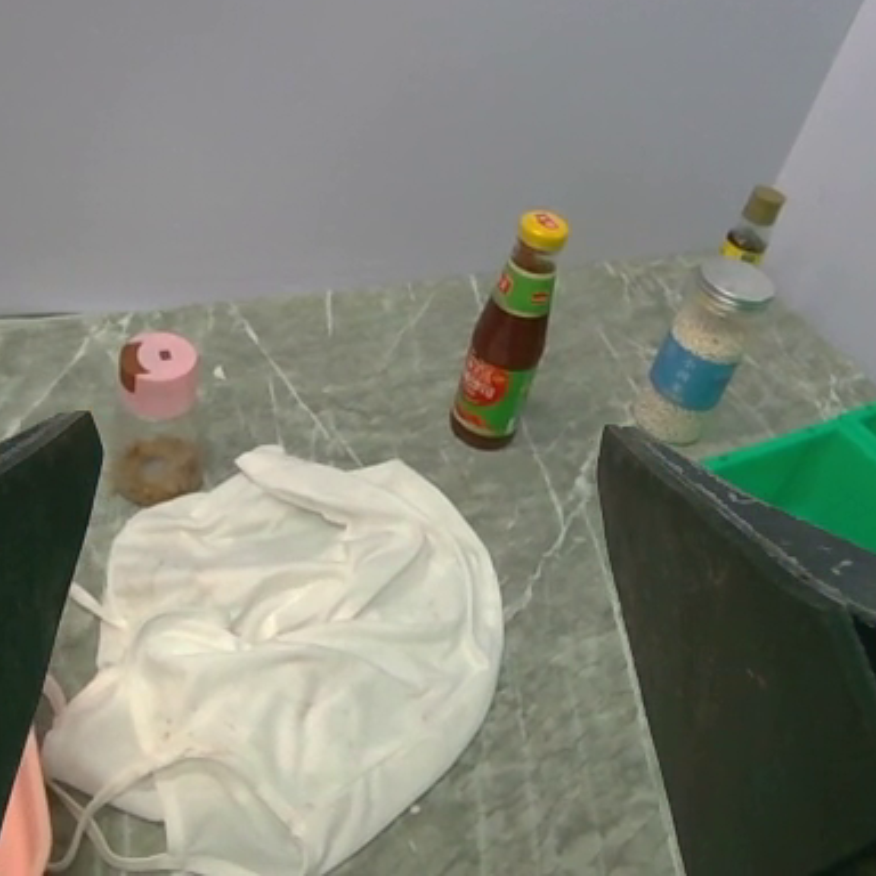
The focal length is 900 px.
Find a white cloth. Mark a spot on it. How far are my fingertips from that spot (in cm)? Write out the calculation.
Where the fingertips would meet: pixel (347, 440), depth ~ 14.9 cm
White cloth: pixel (302, 646), depth ~ 49.6 cm
Ahead = object depth - fingertip depth = 49.6 - 14.9 = 34.7 cm
Right of the fingertips ~ -3.9 cm
Down from the fingertips ~ 15.6 cm
Distance = sqrt(ahead**2 + right**2 + down**2) = sqrt(34.7**2 + (-3.9)**2 + 15.6**2) = 38.2 cm
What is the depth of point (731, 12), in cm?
79.7
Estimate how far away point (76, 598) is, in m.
0.527
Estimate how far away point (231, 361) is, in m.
0.721
